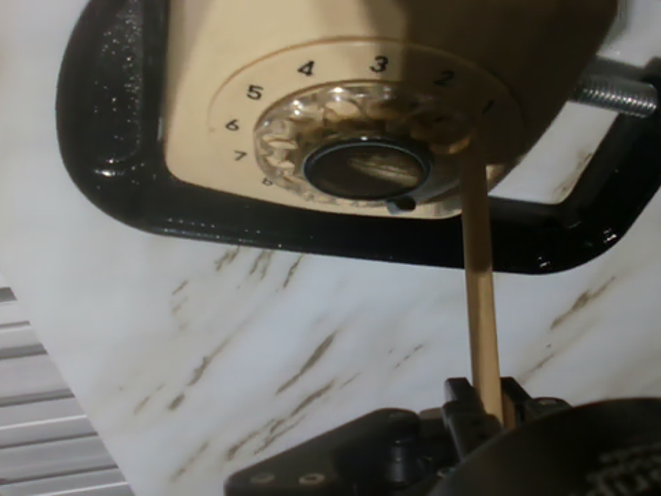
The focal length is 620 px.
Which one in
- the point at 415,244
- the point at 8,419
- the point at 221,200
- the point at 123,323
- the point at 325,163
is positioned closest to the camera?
the point at 325,163

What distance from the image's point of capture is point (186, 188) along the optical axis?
12.02 inches

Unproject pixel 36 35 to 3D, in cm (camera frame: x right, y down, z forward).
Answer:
(-11.8, -8.6, 26.2)

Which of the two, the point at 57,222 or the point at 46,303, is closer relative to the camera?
the point at 57,222

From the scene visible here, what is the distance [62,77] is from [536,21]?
18.6cm

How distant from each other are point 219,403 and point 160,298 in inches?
4.25

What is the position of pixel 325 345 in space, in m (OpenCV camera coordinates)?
(-0.003, 0.064, 0.408)

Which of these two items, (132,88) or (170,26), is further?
(132,88)

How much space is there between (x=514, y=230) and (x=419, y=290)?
71mm

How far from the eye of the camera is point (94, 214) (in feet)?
1.060

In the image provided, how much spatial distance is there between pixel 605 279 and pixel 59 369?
0.348 m

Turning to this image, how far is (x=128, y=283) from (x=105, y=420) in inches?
5.20

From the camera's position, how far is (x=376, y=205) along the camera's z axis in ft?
0.862

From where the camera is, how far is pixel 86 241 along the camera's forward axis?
0.334m

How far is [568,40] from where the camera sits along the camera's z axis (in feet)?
0.582

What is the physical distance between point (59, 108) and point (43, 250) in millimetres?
96

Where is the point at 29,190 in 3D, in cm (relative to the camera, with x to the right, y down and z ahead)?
(-14.3, -2.7, 31.0)

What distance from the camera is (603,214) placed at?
0.342 m

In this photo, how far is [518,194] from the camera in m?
0.342

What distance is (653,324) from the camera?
0.431 m

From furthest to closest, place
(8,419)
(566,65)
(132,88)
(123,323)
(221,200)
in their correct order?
(8,419) → (123,323) → (221,200) → (132,88) → (566,65)

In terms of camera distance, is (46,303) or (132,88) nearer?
(132,88)

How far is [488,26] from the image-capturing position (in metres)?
0.171
